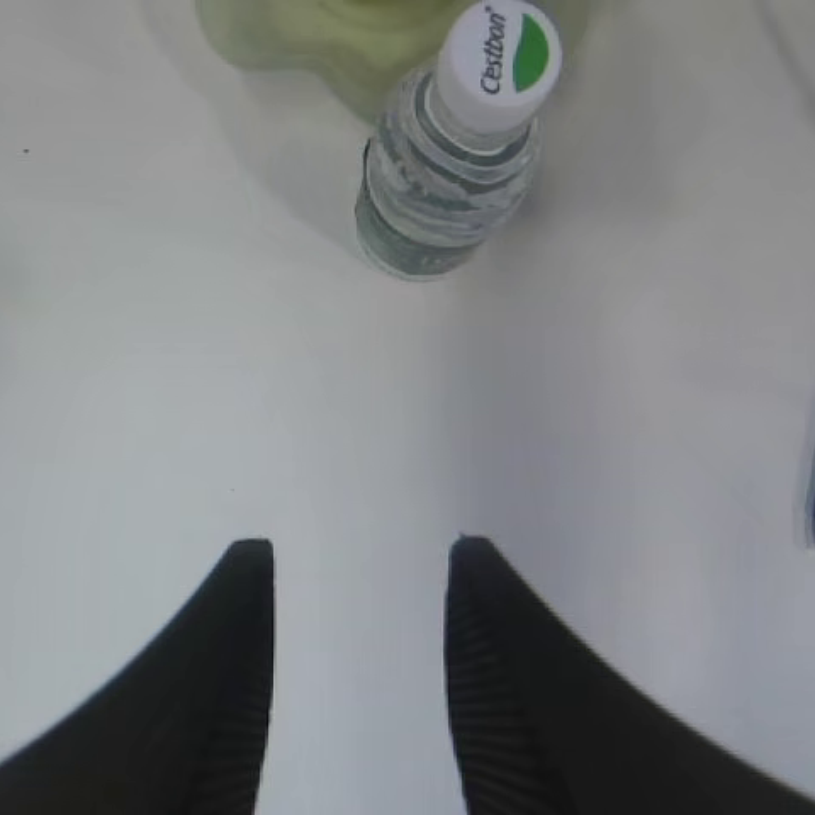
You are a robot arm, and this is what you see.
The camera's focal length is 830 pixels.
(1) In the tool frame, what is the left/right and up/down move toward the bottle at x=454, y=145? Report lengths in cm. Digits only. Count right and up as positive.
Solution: [3.0, 5.1]
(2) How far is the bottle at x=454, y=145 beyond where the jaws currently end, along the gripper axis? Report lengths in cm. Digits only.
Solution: 16.5
